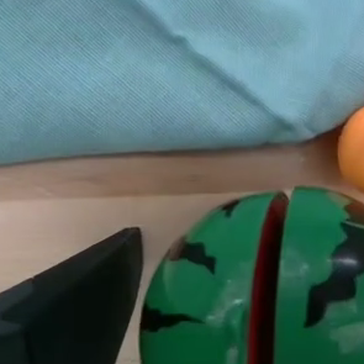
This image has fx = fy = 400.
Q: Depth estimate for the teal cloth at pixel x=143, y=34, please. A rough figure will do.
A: 110 mm
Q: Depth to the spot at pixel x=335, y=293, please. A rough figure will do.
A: 72 mm
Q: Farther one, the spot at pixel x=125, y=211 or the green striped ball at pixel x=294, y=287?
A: The spot at pixel x=125, y=211
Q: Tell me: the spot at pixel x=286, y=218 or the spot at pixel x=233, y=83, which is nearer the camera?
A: The spot at pixel x=286, y=218
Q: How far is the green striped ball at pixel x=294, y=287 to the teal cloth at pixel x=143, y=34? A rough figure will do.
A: 77 mm
